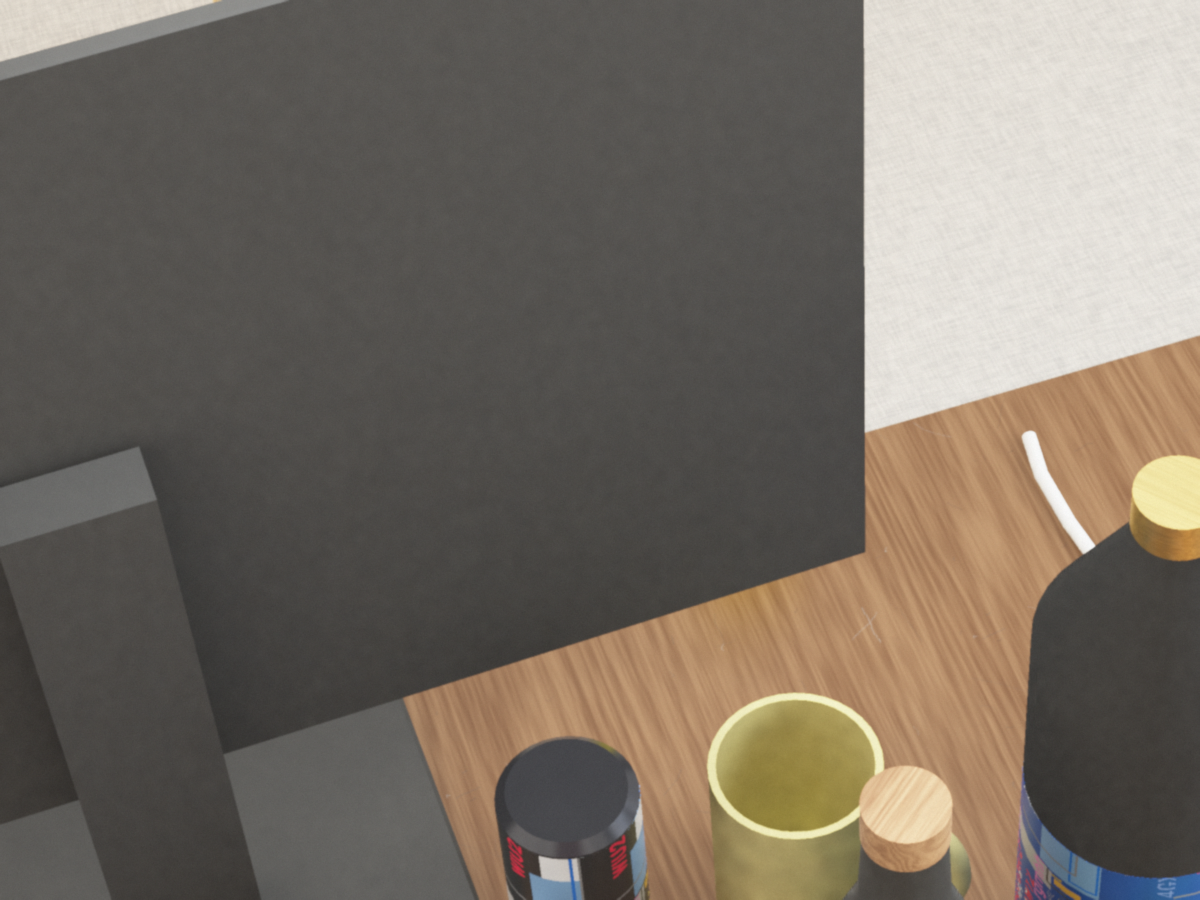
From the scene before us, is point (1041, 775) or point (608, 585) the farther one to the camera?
point (608, 585)

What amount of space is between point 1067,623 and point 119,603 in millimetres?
323

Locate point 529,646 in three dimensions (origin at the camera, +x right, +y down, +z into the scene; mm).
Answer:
(-27, 76, 1291)

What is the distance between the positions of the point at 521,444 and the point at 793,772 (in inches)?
7.85

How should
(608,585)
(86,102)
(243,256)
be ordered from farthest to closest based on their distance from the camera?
(608,585), (243,256), (86,102)

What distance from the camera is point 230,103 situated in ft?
3.395

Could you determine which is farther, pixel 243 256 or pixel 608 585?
pixel 608 585

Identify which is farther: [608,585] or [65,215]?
[608,585]

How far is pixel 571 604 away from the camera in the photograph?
1.280 metres

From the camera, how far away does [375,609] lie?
4.076 ft

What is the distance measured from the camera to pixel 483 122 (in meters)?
1.077

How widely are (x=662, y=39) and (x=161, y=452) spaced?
225 mm

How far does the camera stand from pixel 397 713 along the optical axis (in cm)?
138.7

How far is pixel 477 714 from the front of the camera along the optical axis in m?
1.396

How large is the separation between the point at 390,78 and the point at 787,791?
0.397 m

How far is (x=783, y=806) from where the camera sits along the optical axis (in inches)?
52.35

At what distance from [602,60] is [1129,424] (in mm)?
477

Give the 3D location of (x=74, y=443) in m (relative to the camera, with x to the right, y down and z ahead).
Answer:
(-0.177, -0.002, 1.123)

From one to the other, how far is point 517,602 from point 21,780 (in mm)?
197

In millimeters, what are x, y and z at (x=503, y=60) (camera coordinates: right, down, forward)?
(-31, -124, 1060)

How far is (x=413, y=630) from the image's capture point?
125.9 cm

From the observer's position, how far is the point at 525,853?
1.200m

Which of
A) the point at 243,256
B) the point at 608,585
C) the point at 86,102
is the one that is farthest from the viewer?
the point at 608,585
